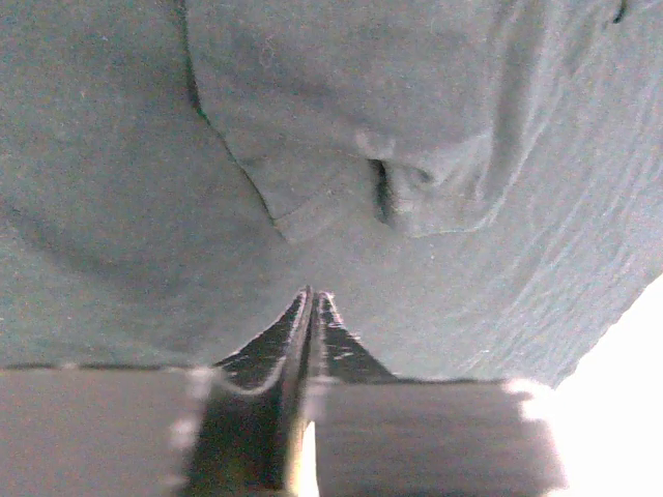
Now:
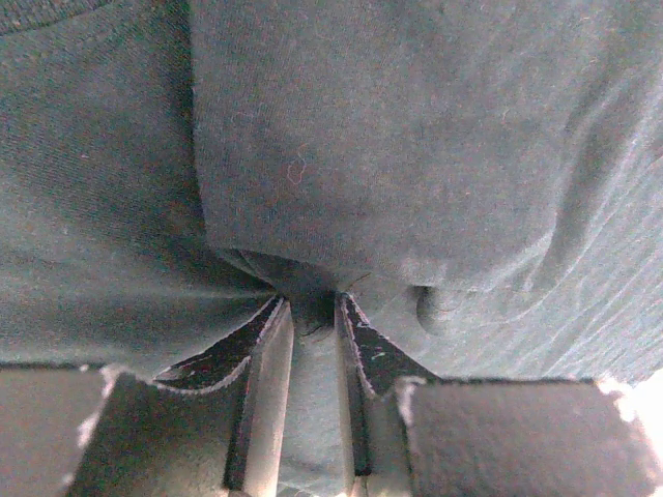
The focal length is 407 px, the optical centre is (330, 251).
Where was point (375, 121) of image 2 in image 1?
[326, 21]
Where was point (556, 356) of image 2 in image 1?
[522, 284]
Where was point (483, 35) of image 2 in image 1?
out of view
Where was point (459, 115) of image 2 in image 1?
[394, 21]
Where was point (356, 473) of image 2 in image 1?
on the gripper
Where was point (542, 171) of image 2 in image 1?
[471, 77]
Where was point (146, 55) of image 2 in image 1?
out of view
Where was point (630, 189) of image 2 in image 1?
[556, 107]
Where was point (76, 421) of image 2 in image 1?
on the gripper
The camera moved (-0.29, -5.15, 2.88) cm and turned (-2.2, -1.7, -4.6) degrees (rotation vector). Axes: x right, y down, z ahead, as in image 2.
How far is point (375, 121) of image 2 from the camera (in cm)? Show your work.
Same point in image 1: (326, 21)
Lens distortion: small
With the camera's turn undone = (326, 21) rotated by (2.2, 1.7, 4.6) degrees = (358, 1)
Disparity in y = 1 - 121 = -120 px
Pixels from centre = 1 - 251 = -250 px
Depth = (focal length · move down - pixels from centre · move ahead) / disparity = (407 · (-5.15) - (-250) · 2.88) / (-120) = (-2096.05 - (-720)) / (-120) = -1376.05 / (-120) = 11.5 cm
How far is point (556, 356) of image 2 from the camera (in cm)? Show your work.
Same point in image 1: (522, 284)
Lens distortion: small
With the camera's turn undone = (522, 284) rotated by (2.2, 1.7, 4.6) degrees = (534, 285)
Disparity in y = 285 - 356 = -71 px
Pixels from centre = 285 - 251 = 34 px
Depth = (focal length · move down - pixels from centre · move ahead) / disparity = (407 · (-5.15) - 34 · 2.88) / (-71) = (-2096.05 - 97.92) / (-71) = -2193.97 / (-71) = 30.9 cm
